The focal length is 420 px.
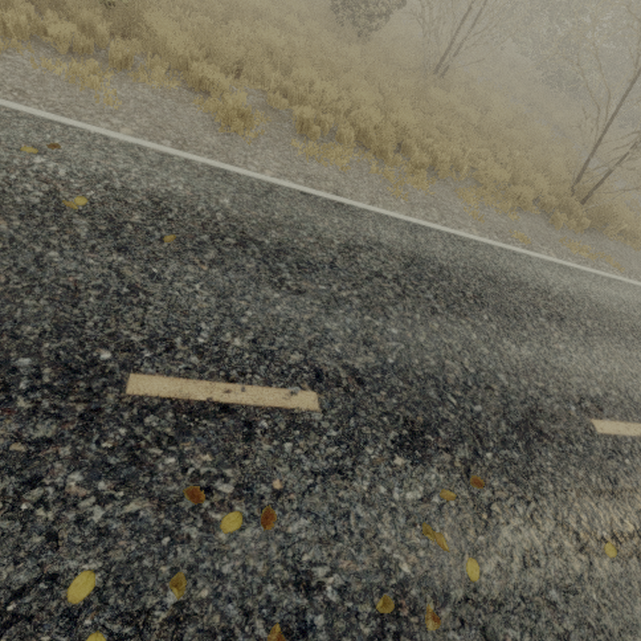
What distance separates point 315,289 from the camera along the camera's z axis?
183 inches

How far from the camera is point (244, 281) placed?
429 centimetres

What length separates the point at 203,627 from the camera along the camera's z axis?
242 centimetres

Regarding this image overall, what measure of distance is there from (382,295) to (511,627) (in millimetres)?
3214

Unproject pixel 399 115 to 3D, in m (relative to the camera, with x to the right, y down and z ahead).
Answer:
(1.66, -4.33, 8.80)

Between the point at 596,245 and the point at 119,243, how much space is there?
10.4 metres

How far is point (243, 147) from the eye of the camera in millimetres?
6594

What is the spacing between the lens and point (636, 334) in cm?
705

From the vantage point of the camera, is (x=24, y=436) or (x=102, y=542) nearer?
(x=102, y=542)

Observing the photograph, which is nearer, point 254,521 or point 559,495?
point 254,521

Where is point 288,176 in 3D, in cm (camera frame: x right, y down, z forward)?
(-50, -224, 650)

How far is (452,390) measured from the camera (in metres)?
4.41

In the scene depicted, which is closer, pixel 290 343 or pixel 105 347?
pixel 105 347

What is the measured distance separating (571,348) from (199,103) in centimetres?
688

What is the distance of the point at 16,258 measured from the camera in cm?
345

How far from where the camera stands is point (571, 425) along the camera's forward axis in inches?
188

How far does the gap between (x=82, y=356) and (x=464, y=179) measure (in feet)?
28.9

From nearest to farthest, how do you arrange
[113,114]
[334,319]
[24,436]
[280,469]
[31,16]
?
[24,436]
[280,469]
[334,319]
[113,114]
[31,16]

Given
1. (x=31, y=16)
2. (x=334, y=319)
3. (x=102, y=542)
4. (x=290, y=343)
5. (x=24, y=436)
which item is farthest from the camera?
(x=31, y=16)

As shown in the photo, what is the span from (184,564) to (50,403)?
1.36m

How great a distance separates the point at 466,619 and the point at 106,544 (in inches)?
95.9

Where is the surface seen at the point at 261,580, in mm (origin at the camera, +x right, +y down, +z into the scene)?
(-363, 1600, 2665)

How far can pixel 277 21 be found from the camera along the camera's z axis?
11.8 metres
